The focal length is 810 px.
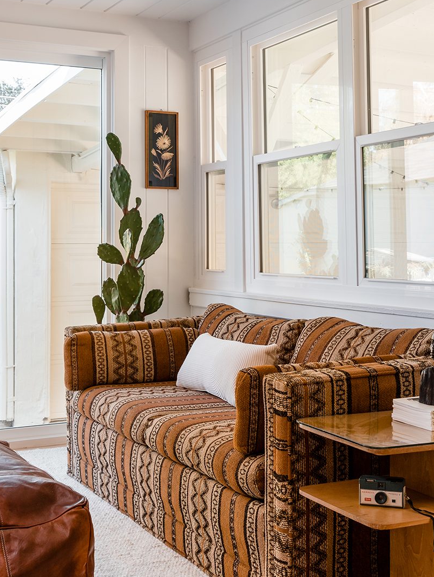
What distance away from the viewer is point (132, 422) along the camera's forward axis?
3125 mm

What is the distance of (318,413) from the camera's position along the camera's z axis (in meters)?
2.21

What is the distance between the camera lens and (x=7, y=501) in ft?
6.01

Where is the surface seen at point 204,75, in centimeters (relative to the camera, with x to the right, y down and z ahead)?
(-7, -128, 486)

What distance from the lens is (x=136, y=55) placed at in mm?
4781

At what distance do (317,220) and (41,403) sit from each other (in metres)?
1.96

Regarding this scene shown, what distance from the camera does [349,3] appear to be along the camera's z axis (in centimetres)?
352

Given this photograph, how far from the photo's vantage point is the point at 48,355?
466cm

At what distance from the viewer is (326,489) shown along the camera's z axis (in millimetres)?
2134

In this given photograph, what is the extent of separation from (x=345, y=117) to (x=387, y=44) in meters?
0.35

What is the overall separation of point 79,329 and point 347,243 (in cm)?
131

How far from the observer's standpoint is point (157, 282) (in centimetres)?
483

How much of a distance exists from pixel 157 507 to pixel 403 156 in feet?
5.53

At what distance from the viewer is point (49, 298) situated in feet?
15.3

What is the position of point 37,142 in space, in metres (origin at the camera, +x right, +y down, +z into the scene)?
(-1.01, -0.83, 4.65)

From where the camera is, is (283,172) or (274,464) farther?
(283,172)

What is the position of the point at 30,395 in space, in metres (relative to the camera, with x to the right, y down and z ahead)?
(-1.06, 0.61, 4.62)

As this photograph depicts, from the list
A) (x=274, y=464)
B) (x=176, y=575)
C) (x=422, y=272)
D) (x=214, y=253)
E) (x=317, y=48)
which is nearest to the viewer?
(x=274, y=464)

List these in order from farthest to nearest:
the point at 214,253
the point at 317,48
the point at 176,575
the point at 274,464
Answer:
the point at 214,253
the point at 317,48
the point at 176,575
the point at 274,464

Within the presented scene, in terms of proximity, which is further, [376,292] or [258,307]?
[258,307]

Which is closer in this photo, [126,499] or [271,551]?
[271,551]

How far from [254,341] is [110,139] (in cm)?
167

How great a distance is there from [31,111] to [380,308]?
243 cm
